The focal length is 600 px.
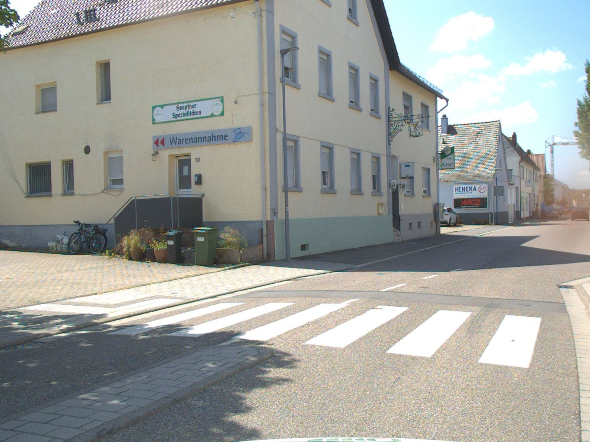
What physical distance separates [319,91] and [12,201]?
512 inches

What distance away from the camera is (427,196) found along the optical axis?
111 feet

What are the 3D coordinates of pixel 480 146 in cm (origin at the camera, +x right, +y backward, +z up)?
(1742, -5512, 667)

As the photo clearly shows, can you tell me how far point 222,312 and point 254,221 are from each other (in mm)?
9286

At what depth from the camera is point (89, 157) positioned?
22.3 m

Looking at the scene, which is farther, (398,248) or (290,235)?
(398,248)

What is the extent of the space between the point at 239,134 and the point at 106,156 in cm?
594

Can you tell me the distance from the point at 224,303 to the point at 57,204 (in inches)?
578

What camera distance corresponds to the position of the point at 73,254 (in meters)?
21.7

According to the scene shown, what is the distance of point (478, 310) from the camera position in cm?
905

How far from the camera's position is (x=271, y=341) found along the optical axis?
23.3 feet

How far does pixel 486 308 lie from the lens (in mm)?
9137

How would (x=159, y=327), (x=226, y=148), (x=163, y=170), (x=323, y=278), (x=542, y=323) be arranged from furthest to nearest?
(x=163, y=170), (x=226, y=148), (x=323, y=278), (x=159, y=327), (x=542, y=323)

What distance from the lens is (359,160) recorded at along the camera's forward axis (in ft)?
82.0

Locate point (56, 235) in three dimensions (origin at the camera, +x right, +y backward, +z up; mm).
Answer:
(-9057, -23160, -513)

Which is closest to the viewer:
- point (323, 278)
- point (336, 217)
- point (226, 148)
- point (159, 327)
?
point (159, 327)

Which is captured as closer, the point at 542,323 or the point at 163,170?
the point at 542,323

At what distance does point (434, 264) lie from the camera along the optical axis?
56.2 feet

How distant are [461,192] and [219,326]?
4822 cm

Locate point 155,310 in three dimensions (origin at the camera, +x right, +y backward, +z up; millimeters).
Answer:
(-2382, -10296, -1461)

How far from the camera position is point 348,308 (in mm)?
9246

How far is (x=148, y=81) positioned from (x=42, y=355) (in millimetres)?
15239

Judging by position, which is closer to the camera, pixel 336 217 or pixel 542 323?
pixel 542 323
